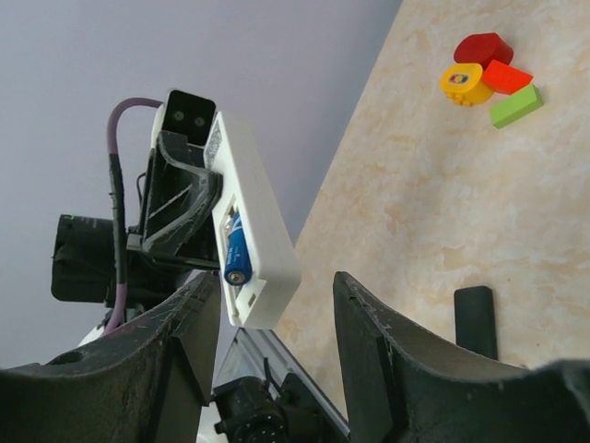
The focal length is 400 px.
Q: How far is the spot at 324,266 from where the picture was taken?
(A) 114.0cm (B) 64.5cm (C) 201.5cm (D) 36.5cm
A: (B) 64.5cm
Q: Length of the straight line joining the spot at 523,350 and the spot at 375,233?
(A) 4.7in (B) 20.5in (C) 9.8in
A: (C) 9.8in
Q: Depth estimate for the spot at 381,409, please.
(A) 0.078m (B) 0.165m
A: (A) 0.078m
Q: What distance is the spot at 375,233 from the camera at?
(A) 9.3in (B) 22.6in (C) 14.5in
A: (B) 22.6in
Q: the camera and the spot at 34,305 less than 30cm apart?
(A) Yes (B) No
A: (B) No
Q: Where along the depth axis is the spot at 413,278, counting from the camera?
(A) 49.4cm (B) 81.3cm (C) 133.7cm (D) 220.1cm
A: (A) 49.4cm
